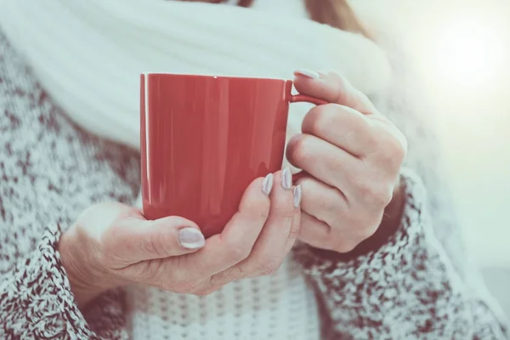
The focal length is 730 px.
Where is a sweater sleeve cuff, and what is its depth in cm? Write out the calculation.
Pixel: (392, 240)
Endpoints: (307, 273), (422, 208)
Apparent size = √((422 − 307)² + (273 − 208)²) = 132 px
Real size ≈ 8.8 cm
Depth = focal length × real size ÷ apparent size = 730 × 8.8 ÷ 132 = 48.7 cm
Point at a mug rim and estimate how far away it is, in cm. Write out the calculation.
Pixel: (213, 76)
Endpoints: (140, 73), (290, 80)
Apparent size = √((290 − 140)² + (80 − 73)²) = 150 px
Real size ≈ 8.1 cm
Depth = focal length × real size ÷ apparent size = 730 × 8.1 ÷ 150 = 39.4 cm
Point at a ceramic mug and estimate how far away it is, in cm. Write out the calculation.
Pixel: (208, 143)
Endpoints: (144, 207), (288, 80)
Apparent size = √((288 − 144)² + (207 − 80)²) = 192 px
Real size ≈ 10.8 cm
Depth = focal length × real size ÷ apparent size = 730 × 10.8 ÷ 192 = 41.1 cm
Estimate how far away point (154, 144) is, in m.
0.416
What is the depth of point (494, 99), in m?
0.504
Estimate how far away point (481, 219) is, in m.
0.515
